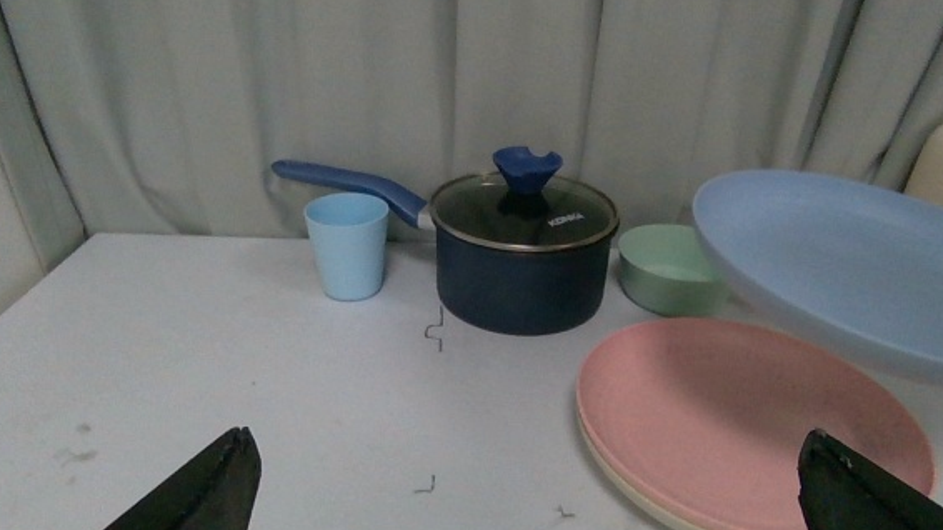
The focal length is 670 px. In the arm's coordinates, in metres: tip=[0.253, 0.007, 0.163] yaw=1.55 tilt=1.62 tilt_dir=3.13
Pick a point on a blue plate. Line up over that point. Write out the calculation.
Blue plate: pixel (872, 272)
Where the gripper would land: below the image
Error right in the image ≈ 0.278 m
Error up in the image ≈ 0.324 m
Image right, in the arm's axes = (cos(yaw), sin(yaw)) = (cos(1.55), sin(1.55)) = (0.021, 1.000)
Image up, in the arm's axes = (-sin(yaw), cos(yaw)) = (-1.000, 0.021)
Move = error right * image right + error up * image up = 0.278 * (0.021, 1.000) + 0.324 * (-1.000, 0.021) = (-0.318, 0.285) m
Goal = tip + move = (0.253, 0.007) + (-0.318, 0.285) = (-0.065, 0.292) m
Length of the move = sqrt((-0.318)^2 + 0.285^2) = 0.427 m
Lined up before moving (within 0.02 m)? 0.427 >= 0.02, so no
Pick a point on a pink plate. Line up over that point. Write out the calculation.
Pink plate: pixel (700, 409)
Where the gripper would land: below the image
Error right in the image ≈ 0.181 m
Error up in the image ≈ 0.314 m
Image right, in the arm's axes = (cos(yaw), sin(yaw)) = (cos(1.55), sin(1.55)) = (0.021, 1.000)
Image up, in the arm's axes = (-sin(yaw), cos(yaw)) = (-1.000, 0.021)
Move = error right * image right + error up * image up = 0.181 * (0.021, 1.000) + 0.314 * (-1.000, 0.021) = (-0.310, 0.188) m
Goal = tip + move = (0.253, 0.007) + (-0.310, 0.188) = (-0.057, 0.195) m
Length of the move = sqrt((-0.310)^2 + 0.188^2) = 0.363 m
Lined up before moving (within 0.02 m)? 0.363 >= 0.02, so no
